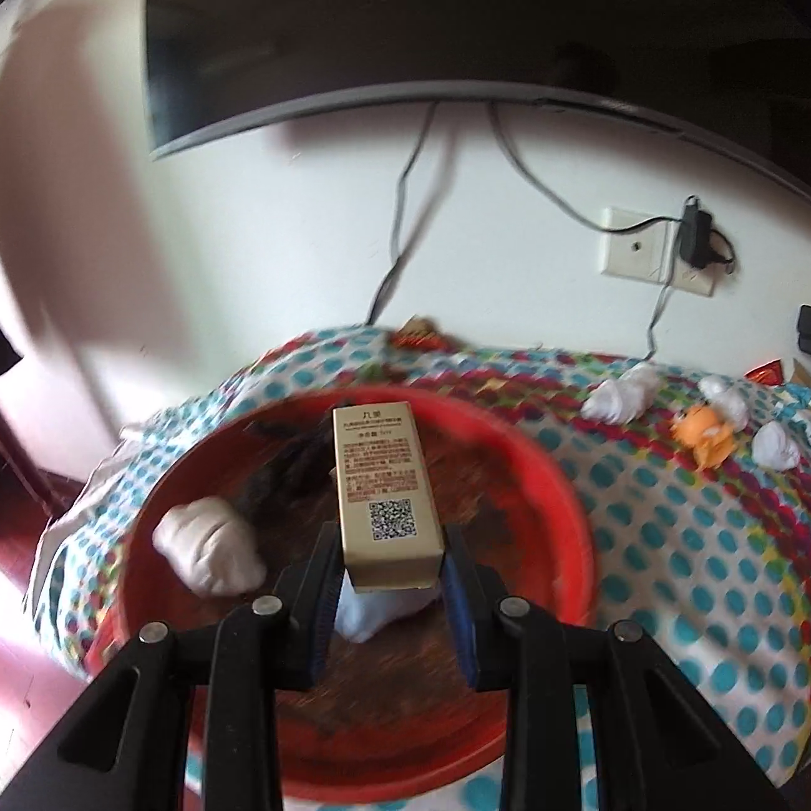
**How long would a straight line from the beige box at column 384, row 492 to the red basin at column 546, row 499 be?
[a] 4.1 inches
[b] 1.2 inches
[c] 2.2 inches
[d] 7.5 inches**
d

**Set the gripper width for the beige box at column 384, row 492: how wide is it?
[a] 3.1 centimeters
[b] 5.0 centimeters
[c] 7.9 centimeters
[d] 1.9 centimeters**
a

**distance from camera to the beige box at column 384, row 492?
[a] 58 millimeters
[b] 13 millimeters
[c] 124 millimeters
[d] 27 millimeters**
c

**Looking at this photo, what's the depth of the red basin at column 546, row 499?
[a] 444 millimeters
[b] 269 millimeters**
b

